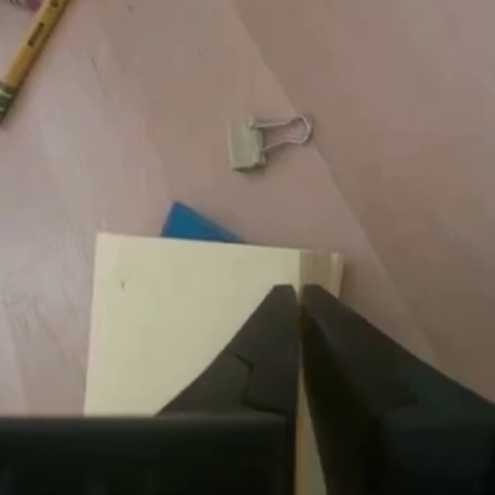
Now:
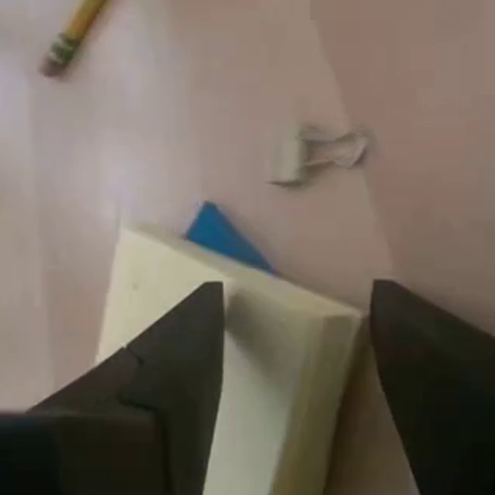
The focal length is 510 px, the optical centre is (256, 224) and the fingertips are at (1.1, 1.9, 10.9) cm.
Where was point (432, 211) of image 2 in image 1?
[378, 165]
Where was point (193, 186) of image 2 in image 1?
[159, 192]
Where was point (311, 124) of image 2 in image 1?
[262, 115]
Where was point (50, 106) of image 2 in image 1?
out of view
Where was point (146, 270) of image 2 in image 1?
[133, 266]
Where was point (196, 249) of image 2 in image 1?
[176, 240]
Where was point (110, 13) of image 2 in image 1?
[49, 58]
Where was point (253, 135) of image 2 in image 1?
[210, 136]
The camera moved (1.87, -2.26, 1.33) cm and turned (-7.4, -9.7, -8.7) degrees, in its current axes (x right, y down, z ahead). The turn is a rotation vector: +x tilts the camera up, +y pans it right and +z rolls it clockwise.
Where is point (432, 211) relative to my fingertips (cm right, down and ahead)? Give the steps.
In image 1: (378, 165)
Lens distortion: small
Without the rotation = (378, 165) rotated by (7.4, 9.7, 8.7) degrees = (491, 119)
Disparity in y = 119 - 211 = -92 px
Pixels from centre = 119 - 224 = -105 px
Depth = (focal length * move down - pixels from centre * move ahead) / disparity = (510 * (-2.26) - (-105) * 1.33) / (-92) = (-1152.6 - (-139.65)) / (-92) = -1012.95 / (-92) = 11.0 cm
Right of the camera = (x - centre x) * depth / focal length = (432 - 256) * 11.0 / 510 = 3.8 cm
Down from the camera = (y - centre y) * depth / focal length = (211 - 224) * 11.0 / 510 = -0.3 cm
Offset = (right, down, depth) - fingertips = (3.8, -0.3, 11.0) - (1.1, 1.9, 10.9) = (2.7, -2.2, 0.1) cm
If I closed now, would that point be between the fingertips? no
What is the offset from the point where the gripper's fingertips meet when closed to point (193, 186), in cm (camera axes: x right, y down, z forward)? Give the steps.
In image 1: (159, 192)
Lens distortion: small
Without the rotation = (159, 192) rotated by (7.4, 9.7, 8.7) degrees = (256, 118)
Disparity in y = 118 - 186 = -68 px
Pixels from centre = 118 - 224 = -106 px
Depth = (focal length * move down - pixels from centre * move ahead) / disparity = (510 * (-2.26) - (-106) * 1.33) / (-68) = (-1152.6 - (-140.98)) / (-68) = -1011.62 / (-68) = 14.9 cm
Right of the camera = (x - centre x) * depth / focal length = (193 - 256) * 14.9 / 510 = -1.8 cm
Down from the camera = (y - centre y) * depth / focal length = (186 - 224) * 14.9 / 510 = -1.1 cm
Offset = (right, down, depth) - fingertips = (-1.8, -1.1, 14.9) - (1.1, 1.9, 10.9) = (-2.9, -3.0, 4.0) cm
If I closed now, would that point be between the fingertips? no
